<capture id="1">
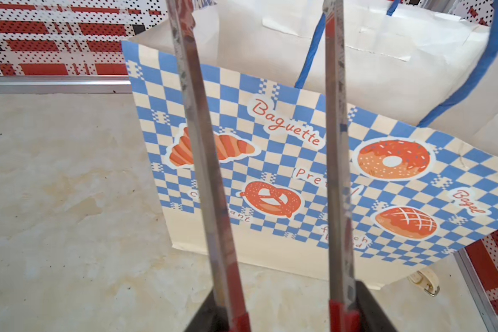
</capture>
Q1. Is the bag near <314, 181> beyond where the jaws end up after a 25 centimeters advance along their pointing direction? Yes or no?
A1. no

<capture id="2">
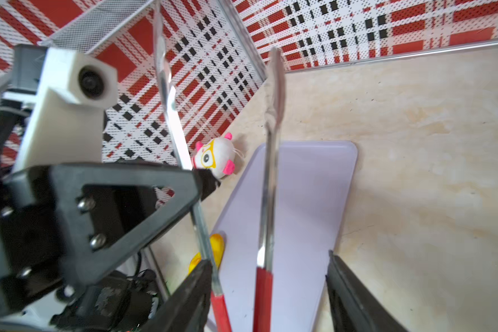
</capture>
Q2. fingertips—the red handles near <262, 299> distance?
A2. 1.0 centimeters

